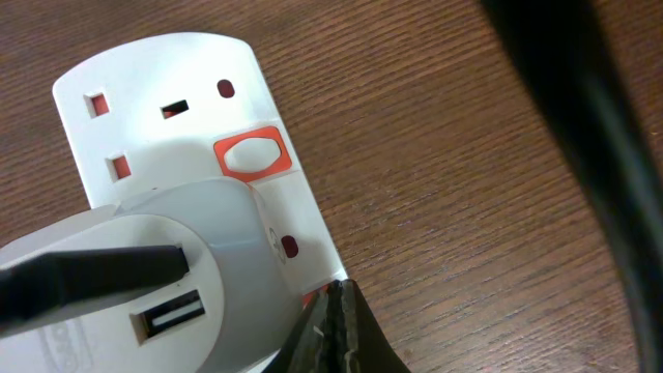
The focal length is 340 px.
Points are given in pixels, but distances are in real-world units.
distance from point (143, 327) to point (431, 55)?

13.4 centimeters.

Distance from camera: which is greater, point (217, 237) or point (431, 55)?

Point (431, 55).

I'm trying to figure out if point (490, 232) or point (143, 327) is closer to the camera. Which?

Point (143, 327).

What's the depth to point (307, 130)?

13.3 centimeters.

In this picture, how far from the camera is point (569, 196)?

13.1 centimeters.

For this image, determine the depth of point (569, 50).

13.9 centimeters.

